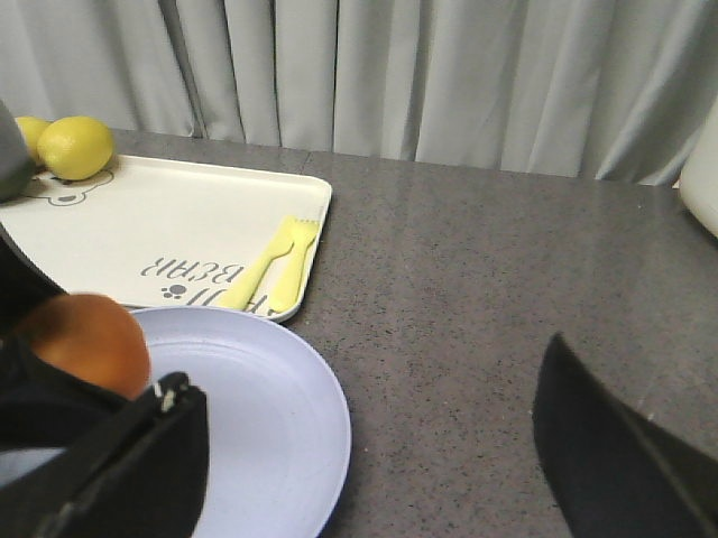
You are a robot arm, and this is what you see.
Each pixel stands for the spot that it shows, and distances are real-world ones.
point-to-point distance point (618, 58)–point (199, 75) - 19.9 inches.
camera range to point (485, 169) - 28.7 inches.
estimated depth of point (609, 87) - 26.1 inches.
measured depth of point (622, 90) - 26.1 inches.
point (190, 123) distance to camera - 29.2 inches.
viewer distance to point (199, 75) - 27.8 inches.
